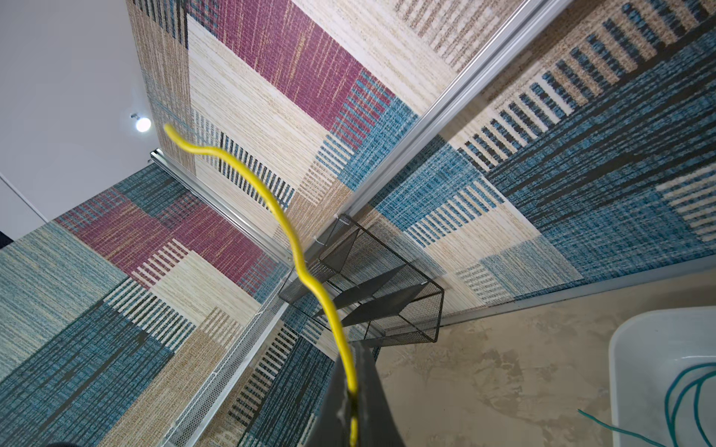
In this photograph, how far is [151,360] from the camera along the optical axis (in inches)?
24.25

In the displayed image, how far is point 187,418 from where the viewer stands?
0.57 metres

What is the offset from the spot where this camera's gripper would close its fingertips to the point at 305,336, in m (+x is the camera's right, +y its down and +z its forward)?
(-0.157, 0.301, 0.718)

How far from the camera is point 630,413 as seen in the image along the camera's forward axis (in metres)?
0.26

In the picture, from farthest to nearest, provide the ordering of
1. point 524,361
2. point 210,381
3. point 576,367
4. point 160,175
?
point 160,175 → point 210,381 → point 524,361 → point 576,367

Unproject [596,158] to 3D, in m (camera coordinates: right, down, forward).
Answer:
(0.325, -0.078, 0.337)

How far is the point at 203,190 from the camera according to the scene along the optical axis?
0.82 meters

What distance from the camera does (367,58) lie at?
37.2 cm

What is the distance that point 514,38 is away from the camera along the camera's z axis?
0.848 feet

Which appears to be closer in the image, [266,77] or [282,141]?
[266,77]

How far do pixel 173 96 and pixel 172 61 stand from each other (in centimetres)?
9.4

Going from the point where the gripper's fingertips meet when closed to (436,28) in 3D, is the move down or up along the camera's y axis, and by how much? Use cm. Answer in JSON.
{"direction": "up", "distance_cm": 27.8}

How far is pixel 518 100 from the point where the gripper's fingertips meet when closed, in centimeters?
38.3

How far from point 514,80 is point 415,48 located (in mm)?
133

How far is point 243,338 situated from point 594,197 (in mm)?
772

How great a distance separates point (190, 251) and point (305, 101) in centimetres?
57.7

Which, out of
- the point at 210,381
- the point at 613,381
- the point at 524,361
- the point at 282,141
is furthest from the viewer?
the point at 210,381

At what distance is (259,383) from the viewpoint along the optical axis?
0.70 metres

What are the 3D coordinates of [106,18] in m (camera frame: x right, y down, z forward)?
(-0.464, -0.356, 0.472)

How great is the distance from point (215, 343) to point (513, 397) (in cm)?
70.4

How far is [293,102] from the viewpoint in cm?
46.9

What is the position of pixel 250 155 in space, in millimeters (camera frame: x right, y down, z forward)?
(-254, -149, 618)

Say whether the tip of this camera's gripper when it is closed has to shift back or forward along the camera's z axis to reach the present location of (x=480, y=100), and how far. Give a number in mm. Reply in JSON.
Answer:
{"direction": "forward", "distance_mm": 258}

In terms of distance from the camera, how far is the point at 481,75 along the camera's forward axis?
0.29 metres

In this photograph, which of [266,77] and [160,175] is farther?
[160,175]

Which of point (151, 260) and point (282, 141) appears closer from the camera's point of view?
point (282, 141)

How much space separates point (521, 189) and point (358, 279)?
0.51 metres
